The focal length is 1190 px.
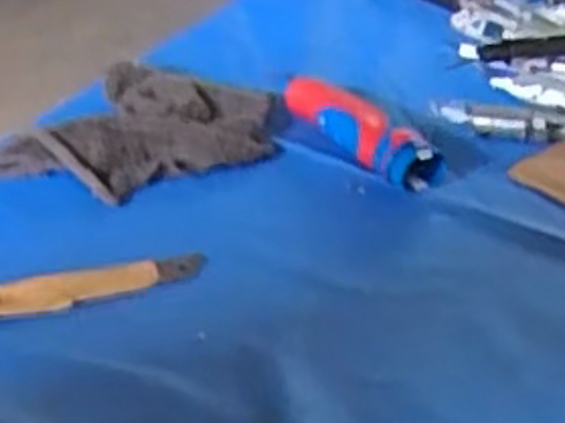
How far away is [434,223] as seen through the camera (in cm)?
64.3

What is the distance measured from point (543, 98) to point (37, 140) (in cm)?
30.4

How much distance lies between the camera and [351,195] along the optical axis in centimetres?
67.1

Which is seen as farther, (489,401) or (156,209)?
(156,209)

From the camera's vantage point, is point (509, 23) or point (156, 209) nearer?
point (156, 209)

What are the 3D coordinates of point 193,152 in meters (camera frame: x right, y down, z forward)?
(-0.050, -0.034, 0.687)

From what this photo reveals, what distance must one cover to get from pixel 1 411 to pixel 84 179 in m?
0.193

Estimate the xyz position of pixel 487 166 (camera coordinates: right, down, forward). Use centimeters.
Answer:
(12.1, -2.6, 69.4)

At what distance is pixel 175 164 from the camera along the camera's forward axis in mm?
684

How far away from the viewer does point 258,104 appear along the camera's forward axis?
0.726 metres

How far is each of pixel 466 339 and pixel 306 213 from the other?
135 millimetres

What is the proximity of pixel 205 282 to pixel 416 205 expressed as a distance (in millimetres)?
128

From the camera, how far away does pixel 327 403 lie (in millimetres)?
520

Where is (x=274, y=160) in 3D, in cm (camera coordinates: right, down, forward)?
(-0.4, -3.0, 69.6)

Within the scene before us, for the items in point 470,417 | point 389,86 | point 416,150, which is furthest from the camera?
point 389,86

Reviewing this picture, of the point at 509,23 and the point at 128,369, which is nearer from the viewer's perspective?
the point at 128,369

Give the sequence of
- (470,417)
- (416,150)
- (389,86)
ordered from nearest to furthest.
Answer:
(470,417) → (416,150) → (389,86)

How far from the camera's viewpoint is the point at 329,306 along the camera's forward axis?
1.947 feet

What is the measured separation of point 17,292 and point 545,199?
11.10 inches

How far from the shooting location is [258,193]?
67.6 cm

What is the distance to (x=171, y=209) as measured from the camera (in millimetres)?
666

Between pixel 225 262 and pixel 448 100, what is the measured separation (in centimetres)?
20.5

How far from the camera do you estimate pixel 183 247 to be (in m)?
0.633
